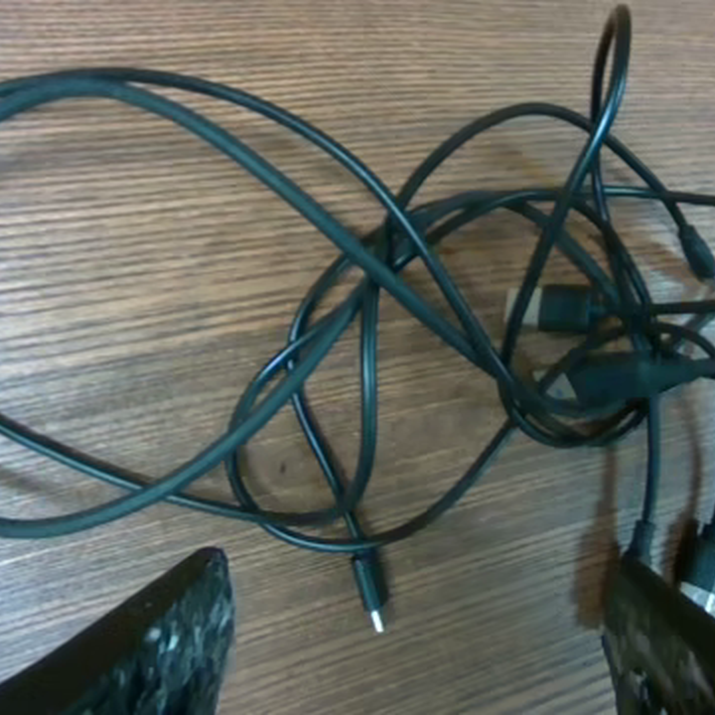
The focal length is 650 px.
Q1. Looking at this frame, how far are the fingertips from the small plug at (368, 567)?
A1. roughly 9.6 cm

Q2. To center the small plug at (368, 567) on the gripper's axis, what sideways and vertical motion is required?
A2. 1.7 cm to the left, 6.3 cm down

